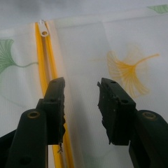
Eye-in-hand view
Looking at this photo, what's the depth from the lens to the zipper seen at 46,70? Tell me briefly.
That's 15.3 centimetres.
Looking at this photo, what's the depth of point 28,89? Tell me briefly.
That's 14.4 centimetres.
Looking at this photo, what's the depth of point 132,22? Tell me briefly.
That's 18.6 centimetres.
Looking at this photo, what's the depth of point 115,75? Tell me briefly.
That's 16.0 centimetres.
